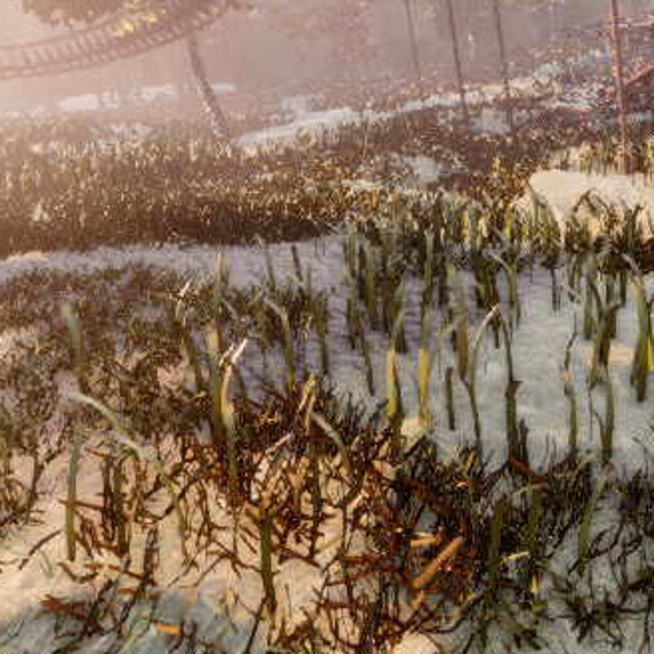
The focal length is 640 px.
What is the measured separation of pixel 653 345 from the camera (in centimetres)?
580

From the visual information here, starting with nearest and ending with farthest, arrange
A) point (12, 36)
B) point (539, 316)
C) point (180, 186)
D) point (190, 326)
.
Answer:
point (539, 316)
point (190, 326)
point (180, 186)
point (12, 36)

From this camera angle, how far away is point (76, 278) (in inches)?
394

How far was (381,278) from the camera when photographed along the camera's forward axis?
921 cm

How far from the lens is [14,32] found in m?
63.8

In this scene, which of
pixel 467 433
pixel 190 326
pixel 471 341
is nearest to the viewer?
pixel 467 433

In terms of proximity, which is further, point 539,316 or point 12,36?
point 12,36

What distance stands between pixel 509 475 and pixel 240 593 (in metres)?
1.97

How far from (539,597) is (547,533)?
20.6 inches

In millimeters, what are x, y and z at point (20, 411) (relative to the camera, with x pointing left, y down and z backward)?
(2627, 666, -5950)

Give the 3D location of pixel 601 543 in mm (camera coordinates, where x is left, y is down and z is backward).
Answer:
(-1660, 1260, -3988)

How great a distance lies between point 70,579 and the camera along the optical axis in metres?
4.23

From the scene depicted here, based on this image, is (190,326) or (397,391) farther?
(190,326)

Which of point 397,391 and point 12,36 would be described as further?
point 12,36

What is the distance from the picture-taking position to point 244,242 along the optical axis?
40.9ft

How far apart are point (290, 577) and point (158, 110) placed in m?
63.1

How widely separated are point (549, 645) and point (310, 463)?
6.43ft

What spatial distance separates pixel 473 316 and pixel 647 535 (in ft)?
13.3

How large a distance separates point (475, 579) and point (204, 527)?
1785mm

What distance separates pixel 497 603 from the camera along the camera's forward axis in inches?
135

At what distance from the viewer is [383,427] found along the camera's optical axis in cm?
547

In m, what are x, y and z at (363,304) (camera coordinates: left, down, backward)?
(-0.51, -0.36, -8.42)

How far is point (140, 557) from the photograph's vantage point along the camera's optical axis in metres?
4.34
